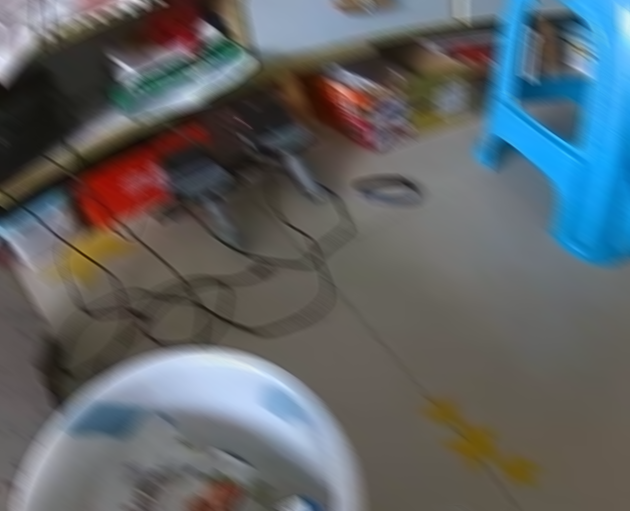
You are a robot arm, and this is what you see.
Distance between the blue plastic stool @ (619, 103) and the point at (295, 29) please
~572 mm
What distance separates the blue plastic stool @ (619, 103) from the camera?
Somewhere near 605 mm.
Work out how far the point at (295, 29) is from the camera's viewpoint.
908 mm or so.
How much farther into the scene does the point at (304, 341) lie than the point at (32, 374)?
Roughly 229 mm farther from the camera.
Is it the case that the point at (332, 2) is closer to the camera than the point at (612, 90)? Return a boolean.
False
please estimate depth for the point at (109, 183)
Estimated at 931 mm.
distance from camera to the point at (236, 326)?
Somewhere near 717 mm.
